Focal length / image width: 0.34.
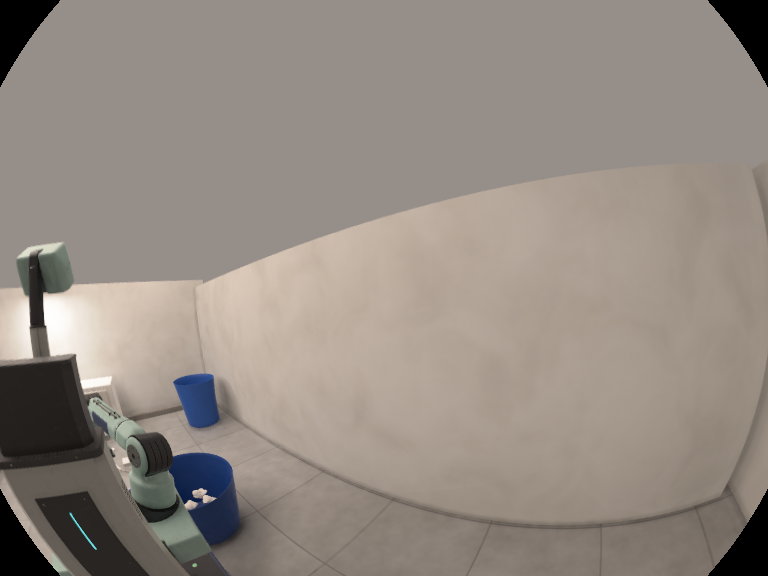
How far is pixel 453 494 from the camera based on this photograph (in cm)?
101.8

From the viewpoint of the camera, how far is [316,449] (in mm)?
1585

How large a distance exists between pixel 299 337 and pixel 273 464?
111.5cm

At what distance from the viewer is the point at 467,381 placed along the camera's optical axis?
995mm

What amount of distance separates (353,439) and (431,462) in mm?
506

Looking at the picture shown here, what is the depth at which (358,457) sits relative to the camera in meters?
1.360

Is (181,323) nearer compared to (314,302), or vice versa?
(314,302)

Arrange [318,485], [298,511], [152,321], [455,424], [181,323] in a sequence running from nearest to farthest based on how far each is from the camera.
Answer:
[455,424] → [298,511] → [318,485] → [152,321] → [181,323]

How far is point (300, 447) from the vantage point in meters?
1.699

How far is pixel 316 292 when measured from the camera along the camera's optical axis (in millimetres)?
1467

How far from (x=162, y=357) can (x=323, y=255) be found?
2.897 metres

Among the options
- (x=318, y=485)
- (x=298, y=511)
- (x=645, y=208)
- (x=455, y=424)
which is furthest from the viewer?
(x=318, y=485)

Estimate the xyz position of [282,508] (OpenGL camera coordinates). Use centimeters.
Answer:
(-61.8, -134.2, -110.3)

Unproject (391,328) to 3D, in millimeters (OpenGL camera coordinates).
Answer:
(35, -187, -1193)

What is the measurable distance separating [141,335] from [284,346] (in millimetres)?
2392

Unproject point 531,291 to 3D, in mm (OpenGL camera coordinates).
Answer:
(538, -13, -849)

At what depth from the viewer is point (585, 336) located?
0.732 metres

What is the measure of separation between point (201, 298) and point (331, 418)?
2482 mm

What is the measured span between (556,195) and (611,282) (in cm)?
37.4

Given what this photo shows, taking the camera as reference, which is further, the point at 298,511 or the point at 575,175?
the point at 298,511

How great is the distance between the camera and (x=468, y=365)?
993 millimetres

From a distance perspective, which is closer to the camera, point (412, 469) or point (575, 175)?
point (575, 175)

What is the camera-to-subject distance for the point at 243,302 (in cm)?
201.8
